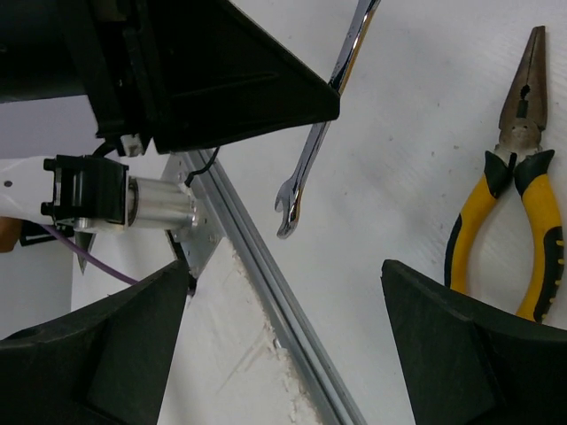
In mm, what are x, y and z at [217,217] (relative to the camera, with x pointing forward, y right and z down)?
(429, -86, 3)

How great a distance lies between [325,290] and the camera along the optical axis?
29.7 cm

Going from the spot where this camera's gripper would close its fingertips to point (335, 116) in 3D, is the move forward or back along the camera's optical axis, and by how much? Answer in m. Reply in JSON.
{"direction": "forward", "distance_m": 0.021}

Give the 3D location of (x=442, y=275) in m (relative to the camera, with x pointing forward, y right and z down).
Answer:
(0.224, 0.100, 0.039)

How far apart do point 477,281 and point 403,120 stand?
12.1 centimetres

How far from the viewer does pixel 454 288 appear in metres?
0.20

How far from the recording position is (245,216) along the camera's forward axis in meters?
0.39

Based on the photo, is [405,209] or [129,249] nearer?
[405,209]

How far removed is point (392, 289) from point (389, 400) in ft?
0.51

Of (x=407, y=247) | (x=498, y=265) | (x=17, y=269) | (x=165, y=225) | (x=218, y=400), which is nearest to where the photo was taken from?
(x=498, y=265)

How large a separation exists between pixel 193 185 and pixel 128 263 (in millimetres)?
296

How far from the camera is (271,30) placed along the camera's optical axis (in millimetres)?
379

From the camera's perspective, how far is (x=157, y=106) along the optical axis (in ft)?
0.44

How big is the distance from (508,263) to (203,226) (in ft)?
1.13

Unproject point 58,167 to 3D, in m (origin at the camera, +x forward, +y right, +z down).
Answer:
(0.356, -0.236, -0.049)

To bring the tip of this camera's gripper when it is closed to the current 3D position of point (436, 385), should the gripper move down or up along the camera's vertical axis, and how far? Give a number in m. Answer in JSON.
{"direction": "down", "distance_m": 0.024}

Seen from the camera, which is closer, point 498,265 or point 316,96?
point 316,96

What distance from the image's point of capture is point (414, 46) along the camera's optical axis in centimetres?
24.9

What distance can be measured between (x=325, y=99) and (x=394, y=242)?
0.13 meters

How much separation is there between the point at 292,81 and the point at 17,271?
180.0 centimetres

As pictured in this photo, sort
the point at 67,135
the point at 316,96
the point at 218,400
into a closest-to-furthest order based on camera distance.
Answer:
the point at 316,96
the point at 218,400
the point at 67,135

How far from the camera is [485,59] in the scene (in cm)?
21.2

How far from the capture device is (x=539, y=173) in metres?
0.18

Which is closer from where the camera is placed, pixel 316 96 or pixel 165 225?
pixel 316 96

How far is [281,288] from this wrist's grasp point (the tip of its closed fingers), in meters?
0.20

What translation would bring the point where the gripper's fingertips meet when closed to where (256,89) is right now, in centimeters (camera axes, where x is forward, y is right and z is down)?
(0.4, -1.2, -7.8)

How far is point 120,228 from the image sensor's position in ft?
1.31
